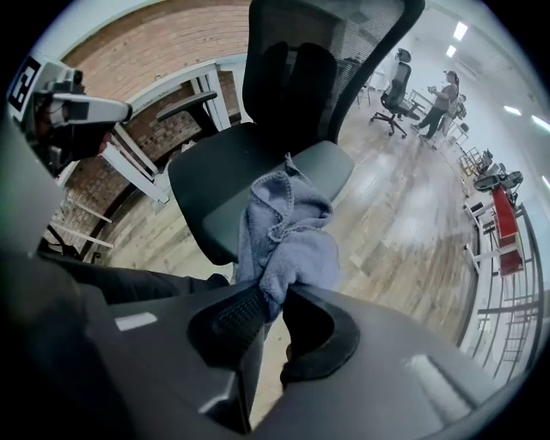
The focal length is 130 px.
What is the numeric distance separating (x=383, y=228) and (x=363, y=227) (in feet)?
0.64

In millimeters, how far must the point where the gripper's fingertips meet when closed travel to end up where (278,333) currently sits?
764

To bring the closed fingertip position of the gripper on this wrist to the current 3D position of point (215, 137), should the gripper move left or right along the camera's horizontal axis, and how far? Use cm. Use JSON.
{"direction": "left", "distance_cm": 26.7}

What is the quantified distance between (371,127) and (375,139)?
0.33 metres

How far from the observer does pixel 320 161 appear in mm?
180

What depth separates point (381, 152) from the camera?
1153mm

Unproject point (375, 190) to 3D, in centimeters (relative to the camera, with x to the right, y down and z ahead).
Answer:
(83.7, -25.2, 94.6)

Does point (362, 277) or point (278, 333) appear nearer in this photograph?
point (278, 333)

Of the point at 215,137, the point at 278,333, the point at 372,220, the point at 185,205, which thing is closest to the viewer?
the point at 185,205

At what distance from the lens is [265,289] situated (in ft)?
0.30

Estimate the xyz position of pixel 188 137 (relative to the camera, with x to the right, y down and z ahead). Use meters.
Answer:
(-0.967, -0.893, 1.097)

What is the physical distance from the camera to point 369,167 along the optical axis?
104.8cm

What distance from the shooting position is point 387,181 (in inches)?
38.98

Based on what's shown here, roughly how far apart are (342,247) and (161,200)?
1425mm

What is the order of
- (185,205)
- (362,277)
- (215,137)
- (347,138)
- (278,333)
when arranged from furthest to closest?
(347,138) > (362,277) > (278,333) > (215,137) > (185,205)

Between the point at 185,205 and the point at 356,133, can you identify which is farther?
the point at 356,133

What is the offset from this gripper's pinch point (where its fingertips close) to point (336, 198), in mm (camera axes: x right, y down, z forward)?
(436, -207, 798)

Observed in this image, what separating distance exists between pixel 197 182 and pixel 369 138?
1.85 meters

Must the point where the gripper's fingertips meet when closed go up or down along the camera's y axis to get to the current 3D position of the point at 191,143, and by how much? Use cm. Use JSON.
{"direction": "up", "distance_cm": 72.7}

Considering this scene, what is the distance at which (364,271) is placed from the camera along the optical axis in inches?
27.97

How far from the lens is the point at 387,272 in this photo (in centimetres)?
69.7

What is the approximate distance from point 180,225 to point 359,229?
50.79 inches

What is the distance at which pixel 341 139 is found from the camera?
119.3 cm

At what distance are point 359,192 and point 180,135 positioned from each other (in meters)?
1.80

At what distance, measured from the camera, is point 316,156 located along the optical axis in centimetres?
18.3

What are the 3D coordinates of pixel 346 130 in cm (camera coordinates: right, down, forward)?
(82.7, -108.3, 127.9)

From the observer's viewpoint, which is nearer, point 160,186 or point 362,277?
point 362,277
